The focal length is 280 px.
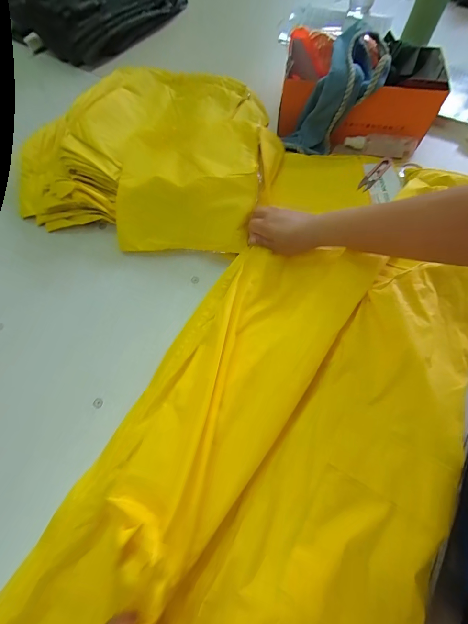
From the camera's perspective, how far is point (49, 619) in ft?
1.055

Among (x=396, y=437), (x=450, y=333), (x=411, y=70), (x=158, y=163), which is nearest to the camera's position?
(x=396, y=437)

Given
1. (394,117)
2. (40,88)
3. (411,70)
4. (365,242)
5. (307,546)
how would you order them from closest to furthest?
1. (307,546)
2. (365,242)
3. (394,117)
4. (411,70)
5. (40,88)

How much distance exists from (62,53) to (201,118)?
0.572 m

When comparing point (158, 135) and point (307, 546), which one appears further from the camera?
point (158, 135)

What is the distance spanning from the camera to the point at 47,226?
53.5 cm

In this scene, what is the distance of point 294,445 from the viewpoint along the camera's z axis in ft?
1.202

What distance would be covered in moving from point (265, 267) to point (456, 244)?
0.236 meters

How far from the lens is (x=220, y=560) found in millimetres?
320

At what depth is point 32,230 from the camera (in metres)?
0.537

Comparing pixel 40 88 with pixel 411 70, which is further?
pixel 40 88

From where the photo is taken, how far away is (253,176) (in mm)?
478

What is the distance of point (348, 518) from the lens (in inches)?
12.87

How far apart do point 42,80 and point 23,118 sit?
0.111 meters

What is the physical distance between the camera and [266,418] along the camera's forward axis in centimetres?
34.1

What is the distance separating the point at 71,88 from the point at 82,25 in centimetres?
15.9

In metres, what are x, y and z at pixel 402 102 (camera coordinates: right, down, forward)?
(0.322, -0.400, 0.538)

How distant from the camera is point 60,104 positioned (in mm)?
717

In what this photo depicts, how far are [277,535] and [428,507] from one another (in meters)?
0.175

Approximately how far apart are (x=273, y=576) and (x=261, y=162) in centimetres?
59.3

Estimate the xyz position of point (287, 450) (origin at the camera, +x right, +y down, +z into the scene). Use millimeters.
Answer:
(70, 179, 365)

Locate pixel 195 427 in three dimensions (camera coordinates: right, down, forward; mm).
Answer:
(-46, 137, 334)

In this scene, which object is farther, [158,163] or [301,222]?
[158,163]
